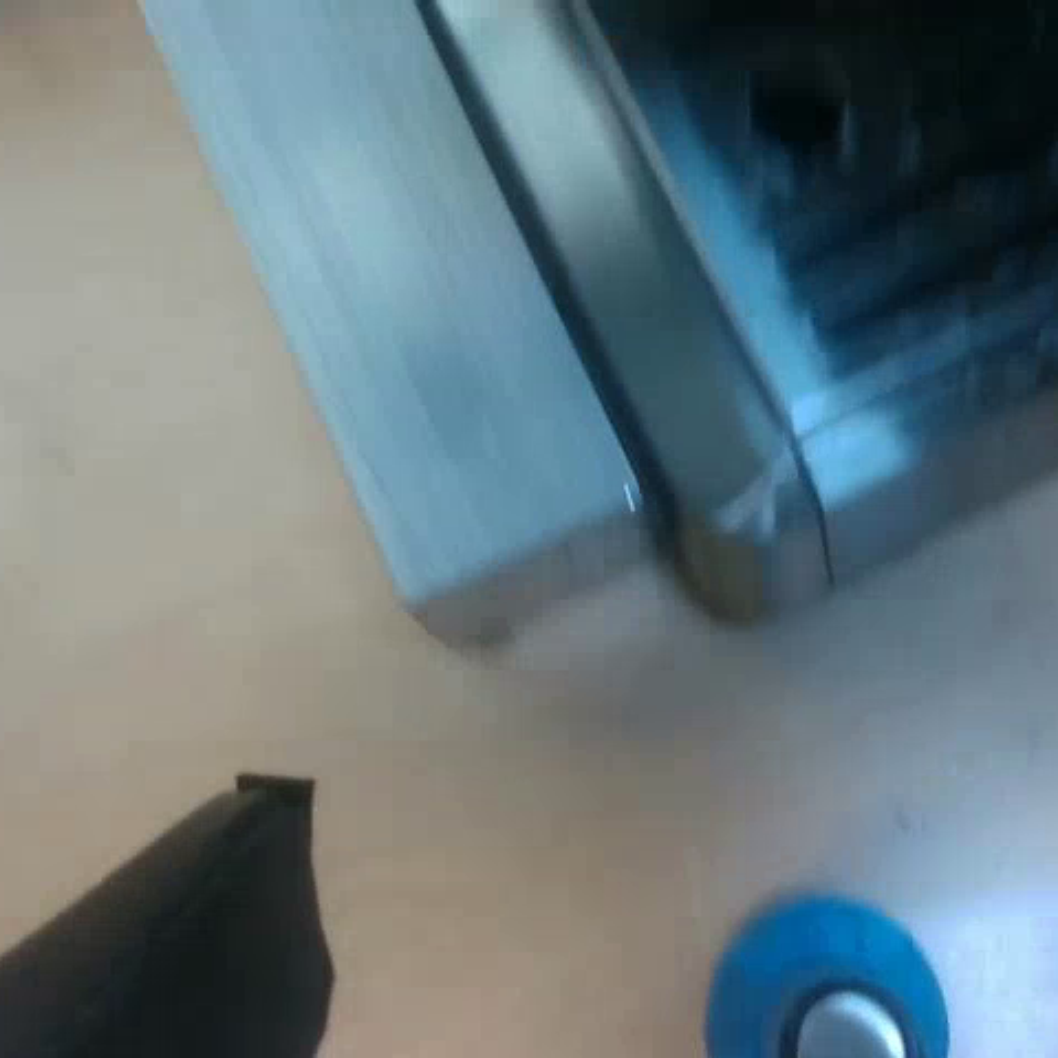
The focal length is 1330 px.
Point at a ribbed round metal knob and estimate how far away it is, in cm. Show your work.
Location: (843, 1026)
Edges: (801, 1023), (895, 1023)
Size in the image = 895 - 801 = 94 px
Physical size ≈ 1.9 cm
Depth = focal length × physical size / size in the image = 1330 × 1.9 / 94 = 26.9 cm
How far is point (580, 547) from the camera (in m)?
0.27
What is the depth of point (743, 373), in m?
0.26
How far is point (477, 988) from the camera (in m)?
0.29
